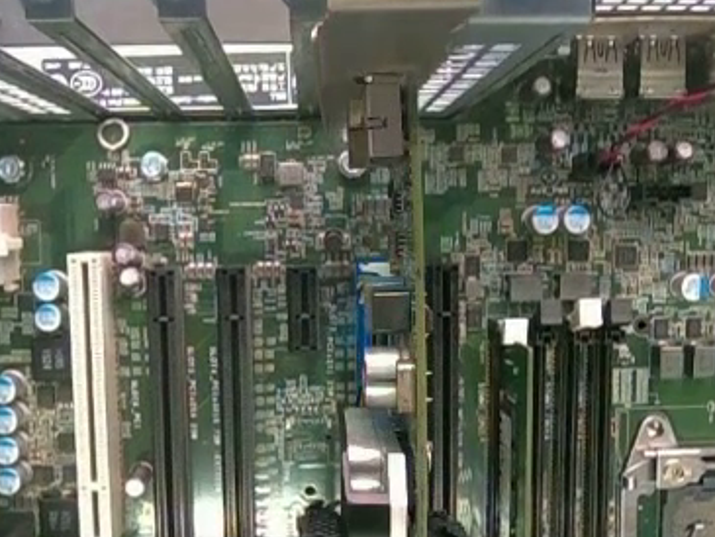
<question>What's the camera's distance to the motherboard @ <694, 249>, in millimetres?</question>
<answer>About 238 mm.</answer>
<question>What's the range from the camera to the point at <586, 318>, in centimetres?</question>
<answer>That's 21.8 cm.</answer>
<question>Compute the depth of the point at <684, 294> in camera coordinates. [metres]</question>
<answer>Its depth is about 0.231 m.</answer>
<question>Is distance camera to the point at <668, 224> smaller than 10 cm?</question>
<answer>no</answer>
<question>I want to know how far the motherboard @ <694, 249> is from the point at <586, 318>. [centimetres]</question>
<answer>roughly 4.8 cm</answer>
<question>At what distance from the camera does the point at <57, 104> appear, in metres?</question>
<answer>Estimated at 0.197 m.</answer>
